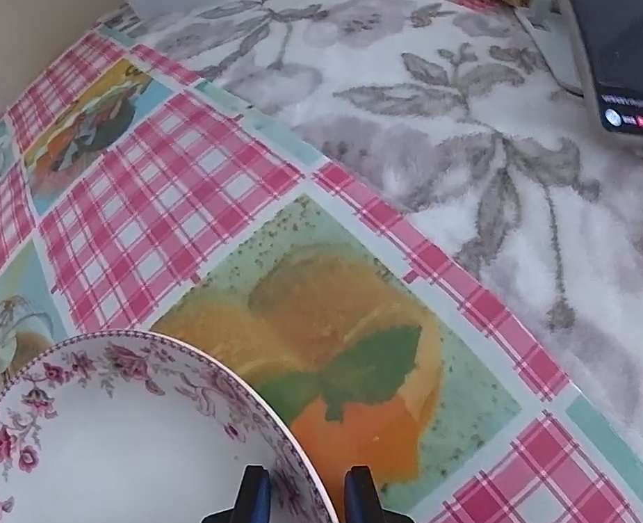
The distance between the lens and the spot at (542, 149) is 16 centimeters.
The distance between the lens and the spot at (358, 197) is 17 centimeters.
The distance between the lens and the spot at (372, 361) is 13 centimeters.
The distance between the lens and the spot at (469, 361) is 13 centimeters.
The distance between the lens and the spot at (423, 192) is 16 centimeters.
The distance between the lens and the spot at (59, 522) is 12 centimeters.
